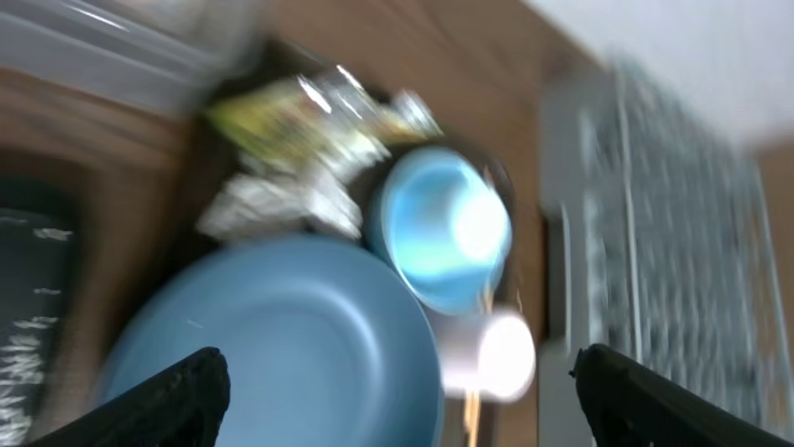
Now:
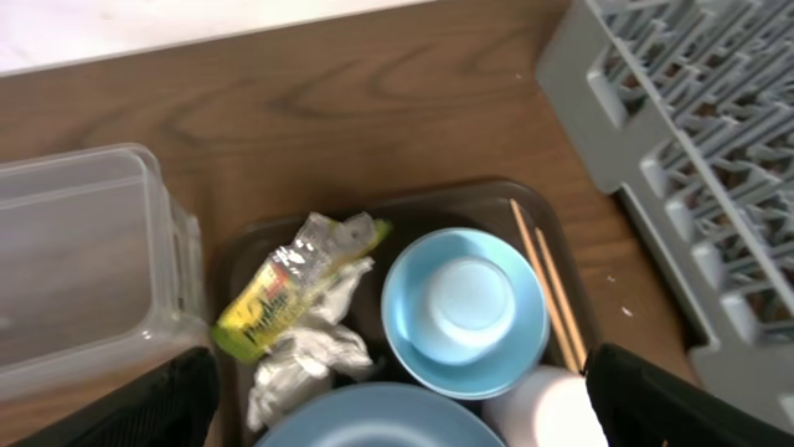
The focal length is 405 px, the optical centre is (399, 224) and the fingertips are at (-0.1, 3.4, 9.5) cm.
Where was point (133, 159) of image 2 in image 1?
out of view
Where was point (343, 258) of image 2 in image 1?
[366, 132]
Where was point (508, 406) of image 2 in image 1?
[449, 330]
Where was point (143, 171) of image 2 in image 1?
out of view
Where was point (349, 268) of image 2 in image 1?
[367, 145]
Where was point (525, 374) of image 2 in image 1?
[469, 309]
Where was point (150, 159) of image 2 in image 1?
out of view
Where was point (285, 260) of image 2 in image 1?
[311, 96]
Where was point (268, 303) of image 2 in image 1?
[285, 127]
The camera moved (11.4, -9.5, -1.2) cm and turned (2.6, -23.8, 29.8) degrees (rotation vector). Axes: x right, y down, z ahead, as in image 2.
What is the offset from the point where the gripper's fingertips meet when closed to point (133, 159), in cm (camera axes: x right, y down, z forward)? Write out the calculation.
In image 1: out of view, so can't triangulate
Depth by eye: about 26.7 cm
Right of the camera: about -17.8 cm
Down from the camera: about -4.4 cm
Offset = (right, down, depth) - fingertips = (-17.8, -4.4, 26.7) - (-0.1, 3.4, 9.5) = (-17.7, -7.8, 17.2) cm
Is that point where the fingertips would close? no
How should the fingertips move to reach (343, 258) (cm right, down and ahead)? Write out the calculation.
In image 1: (366, 132)
Lens distortion: small
Without the rotation = (366, 132) rotated by (-2.6, 23.8, -29.8) degrees = (492, 133)
Disparity in x = 492 - 343 = 149 px
Pixels from centre = 492 - 399 = 93 px
Depth = (focal length * move right - pixels from centre * move ahead) / disparity = (405 * 11.4 - 93 * (-1.2)) / 149 = (4617 - (-111.6)) / 149 = 4728.6 / 149 = 31.7 cm
Right of the camera = (x - centre x) * depth / focal length = (343 - 399) * 31.7 / 405 = -4.4 cm
Down from the camera = (y - centre y) * depth / focal length = (258 - 224) * 31.7 / 405 = 2.7 cm
Offset = (right, down, depth) - fingertips = (-4.4, 2.7, 31.7) - (-0.1, 3.4, 9.5) = (-4.3, -0.7, 22.2) cm
Is that point where the fingertips would close? no
